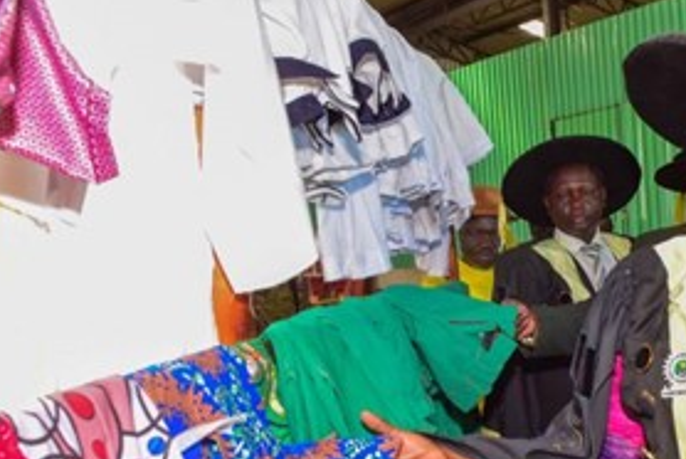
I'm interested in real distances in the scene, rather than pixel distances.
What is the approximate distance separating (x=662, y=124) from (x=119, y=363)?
1340 millimetres

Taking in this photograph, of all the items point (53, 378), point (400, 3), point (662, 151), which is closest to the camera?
point (53, 378)

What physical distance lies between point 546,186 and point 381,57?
2.25 meters

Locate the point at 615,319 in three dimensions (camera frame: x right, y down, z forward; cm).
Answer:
(56, 18, 178)

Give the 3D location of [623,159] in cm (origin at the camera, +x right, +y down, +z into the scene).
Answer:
(135, -35, 424)

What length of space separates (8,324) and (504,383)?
2.14m

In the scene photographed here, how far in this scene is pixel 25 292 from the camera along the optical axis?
1.22 meters

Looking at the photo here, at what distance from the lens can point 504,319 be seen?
226 cm

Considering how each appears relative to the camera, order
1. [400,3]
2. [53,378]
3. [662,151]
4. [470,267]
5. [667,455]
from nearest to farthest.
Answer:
1. [53,378]
2. [667,455]
3. [470,267]
4. [662,151]
5. [400,3]

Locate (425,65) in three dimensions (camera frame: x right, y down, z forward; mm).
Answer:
(274, -528, 2966)

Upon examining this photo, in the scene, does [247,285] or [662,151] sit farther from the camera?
[662,151]

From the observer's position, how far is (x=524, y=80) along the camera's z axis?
9933 millimetres

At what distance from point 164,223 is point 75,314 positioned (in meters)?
0.20

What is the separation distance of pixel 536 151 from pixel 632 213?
4.66 meters

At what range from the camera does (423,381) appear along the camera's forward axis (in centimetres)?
202

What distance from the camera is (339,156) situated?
6.98 feet

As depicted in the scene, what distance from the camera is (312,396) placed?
1527 millimetres

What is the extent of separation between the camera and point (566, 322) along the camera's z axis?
2.94 metres

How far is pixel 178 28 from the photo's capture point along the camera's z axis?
1408mm

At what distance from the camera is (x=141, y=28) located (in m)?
1.40

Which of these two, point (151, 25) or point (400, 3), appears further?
point (400, 3)

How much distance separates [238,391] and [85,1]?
21.8 inches
